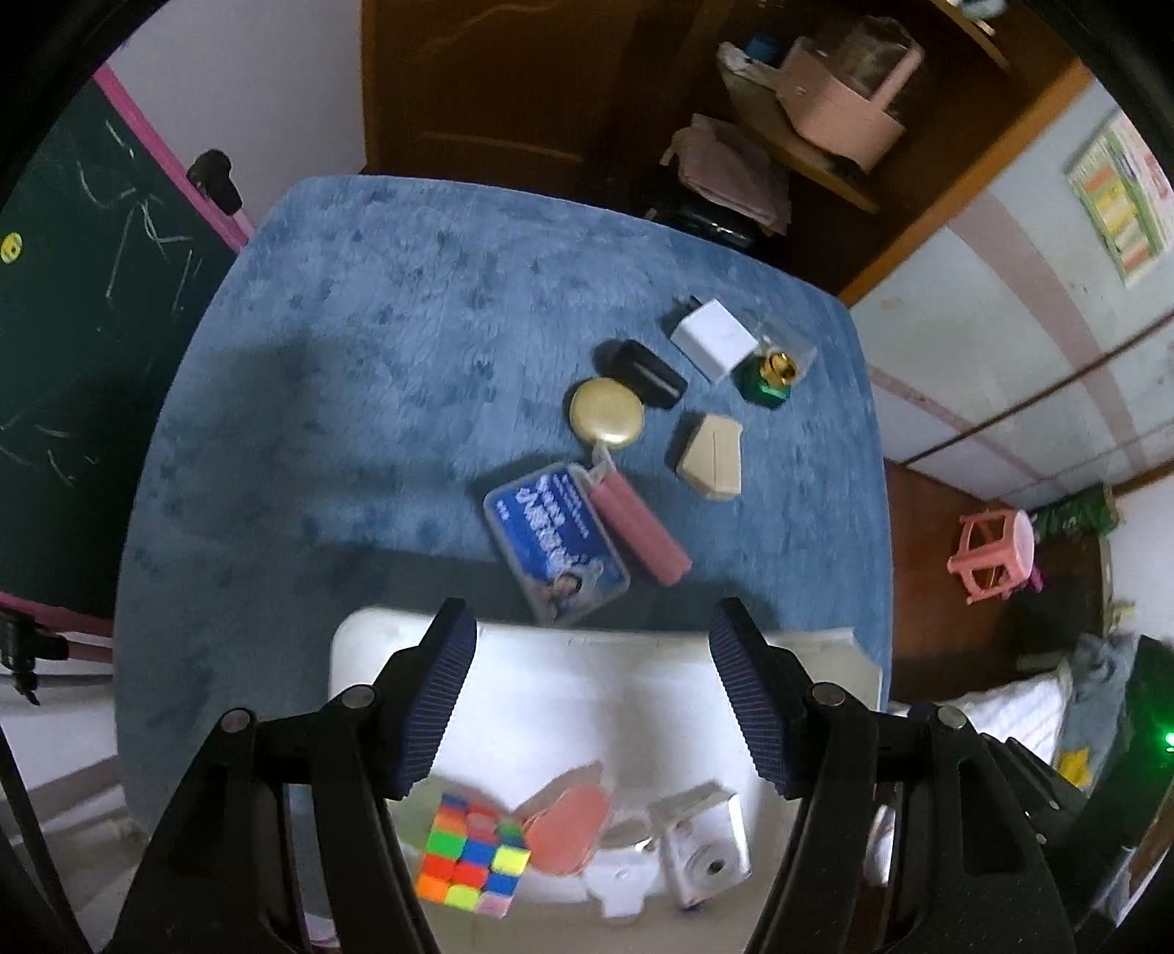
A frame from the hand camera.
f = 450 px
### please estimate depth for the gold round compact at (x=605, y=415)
30.0 centimetres

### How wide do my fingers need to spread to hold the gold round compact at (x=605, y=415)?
5.2 centimetres

